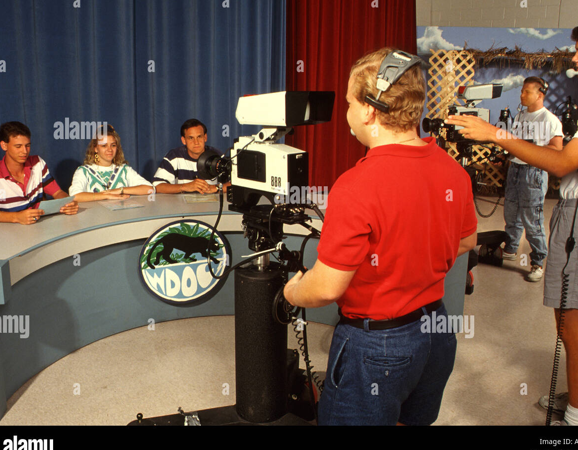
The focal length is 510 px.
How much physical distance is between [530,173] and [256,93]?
2.19m

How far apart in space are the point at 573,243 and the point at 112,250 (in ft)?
6.32

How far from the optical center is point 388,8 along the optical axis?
176 inches

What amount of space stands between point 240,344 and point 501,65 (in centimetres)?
632

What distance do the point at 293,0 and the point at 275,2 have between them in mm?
150

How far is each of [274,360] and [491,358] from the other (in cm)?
125

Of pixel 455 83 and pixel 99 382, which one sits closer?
pixel 99 382

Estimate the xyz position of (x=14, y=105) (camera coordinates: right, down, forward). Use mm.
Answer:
(-1676, -733, 3120)

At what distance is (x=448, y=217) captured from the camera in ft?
3.27

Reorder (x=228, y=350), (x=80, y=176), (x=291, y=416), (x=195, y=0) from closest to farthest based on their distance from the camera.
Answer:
(x=291, y=416) → (x=228, y=350) → (x=80, y=176) → (x=195, y=0)

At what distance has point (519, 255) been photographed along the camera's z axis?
395cm

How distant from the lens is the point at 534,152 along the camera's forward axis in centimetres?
151

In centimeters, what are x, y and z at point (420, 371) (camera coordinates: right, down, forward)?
(27, 31, 105)

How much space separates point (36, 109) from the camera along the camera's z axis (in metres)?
3.20

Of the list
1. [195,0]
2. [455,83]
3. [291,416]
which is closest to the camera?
[291,416]

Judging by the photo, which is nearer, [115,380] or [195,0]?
[115,380]

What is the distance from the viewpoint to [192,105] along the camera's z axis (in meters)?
3.77

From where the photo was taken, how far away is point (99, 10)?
3.30m

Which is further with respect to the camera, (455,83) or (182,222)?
(455,83)

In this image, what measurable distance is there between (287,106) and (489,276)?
2.70m

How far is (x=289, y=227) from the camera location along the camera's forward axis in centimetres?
255

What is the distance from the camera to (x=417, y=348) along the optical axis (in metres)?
1.02

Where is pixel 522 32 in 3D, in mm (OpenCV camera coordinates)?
(2996, -2479, 6394)
